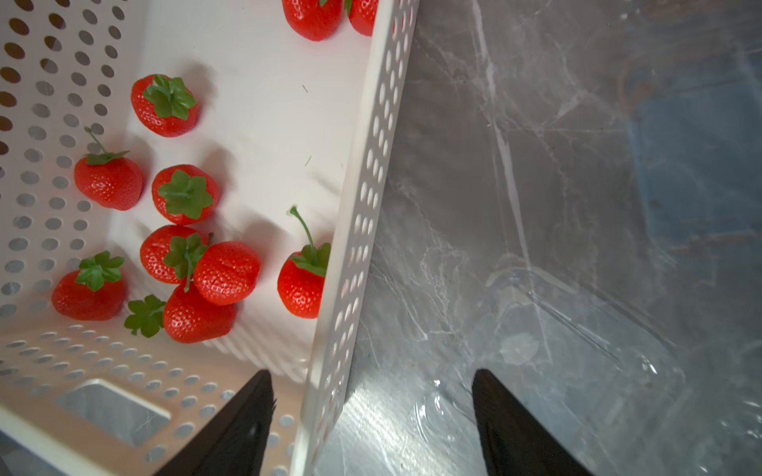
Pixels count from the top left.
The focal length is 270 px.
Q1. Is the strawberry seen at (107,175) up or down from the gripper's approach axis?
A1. Up

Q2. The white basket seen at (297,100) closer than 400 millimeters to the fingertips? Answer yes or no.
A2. Yes

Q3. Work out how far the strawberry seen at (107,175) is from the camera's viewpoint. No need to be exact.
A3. 205 millimeters

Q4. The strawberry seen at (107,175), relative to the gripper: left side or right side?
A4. Left

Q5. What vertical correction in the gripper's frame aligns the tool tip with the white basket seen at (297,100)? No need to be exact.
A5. Up by 82 millimeters

